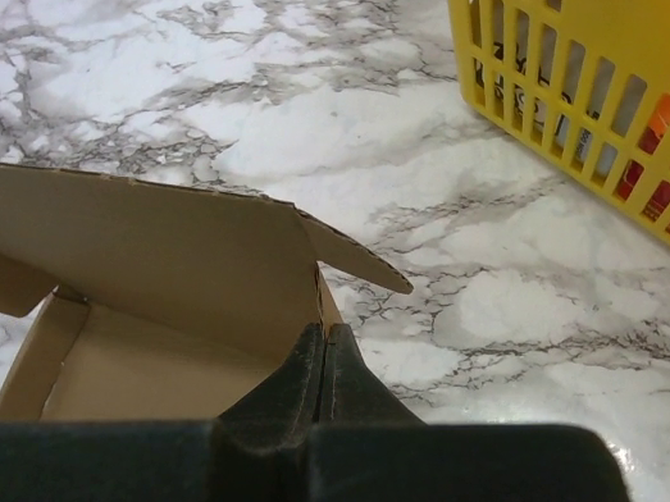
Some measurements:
Query: Which lies at a shorter distance from the camera: point <537, 131> or point <372, 58>? Answer in a sentence.
Result: Point <537, 131> is nearer.
Query: So is point <131, 63> further from the camera than 20cm, would you say? True or false?
Result: True.
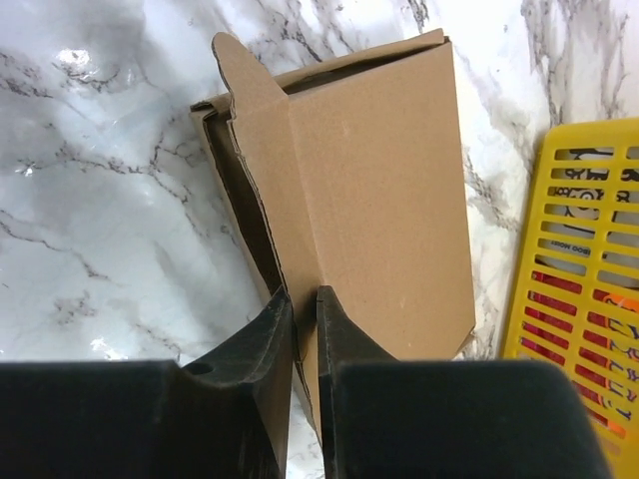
Query: Which lies at a shorter distance from the camera: point <438, 242> or point <37, 162>? Answer in a sentence.
Result: Point <37, 162> is nearer.
Query: So is point <436, 221> further from the camera than 10cm, would you say? True or false?
Result: True.
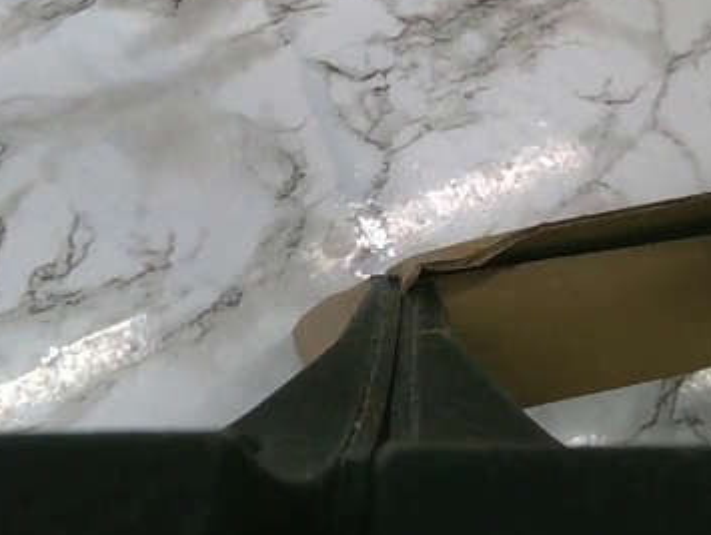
Query: Which lies at a shorter distance from the camera: point <699, 411> or point <575, 269>? Answer in a sentence.
Result: Point <575, 269> is nearer.
Query: So is point <189, 69> further from the camera than 14cm, would you say? True or false?
Result: True.
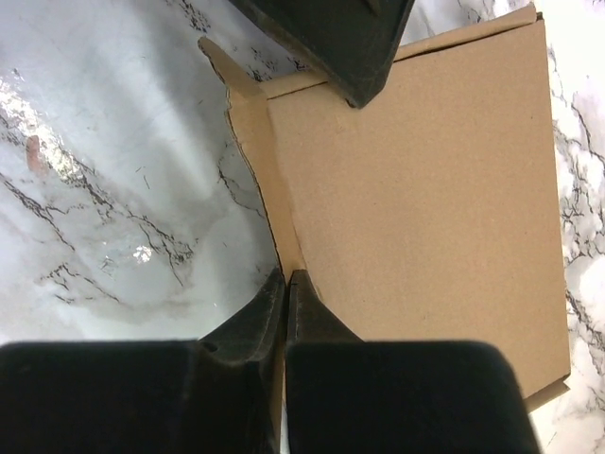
Query: Which lies at a shorter distance from the camera: point <560, 99> or point <458, 15>? Answer in a sentence.
Result: Point <458, 15> is nearer.
Query: So is point <90, 274> further from the camera than 10cm, would you say? True or false?
Result: True.
